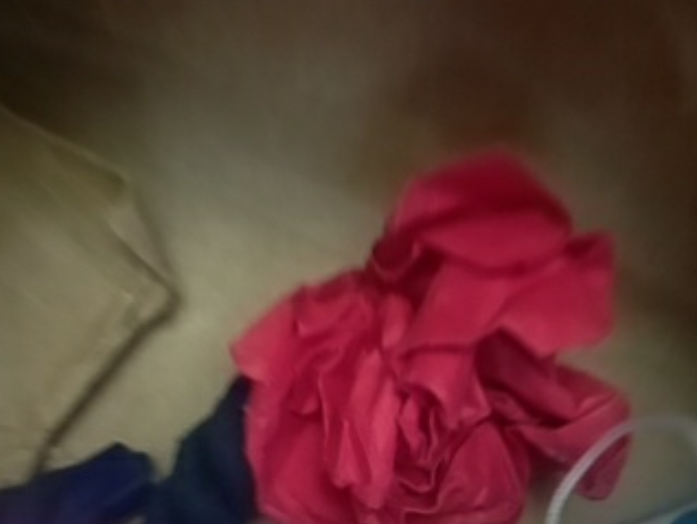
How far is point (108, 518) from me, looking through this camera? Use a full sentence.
From the viewpoint of this photo, point (108, 518) is 4.7 in away.
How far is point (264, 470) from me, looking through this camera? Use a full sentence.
From the viewpoint of this photo, point (264, 470) is 4.4 in away.
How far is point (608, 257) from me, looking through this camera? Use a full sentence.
From the viewpoint of this photo, point (608, 257) is 4.1 in away.
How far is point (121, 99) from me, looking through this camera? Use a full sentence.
From the viewpoint of this photo, point (121, 99) is 5.4 in away.
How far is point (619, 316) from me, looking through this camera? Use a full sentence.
From the viewpoint of this photo, point (619, 316) is 5.5 in away.
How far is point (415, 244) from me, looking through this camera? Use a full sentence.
From the viewpoint of this photo, point (415, 244) is 4.3 in away.
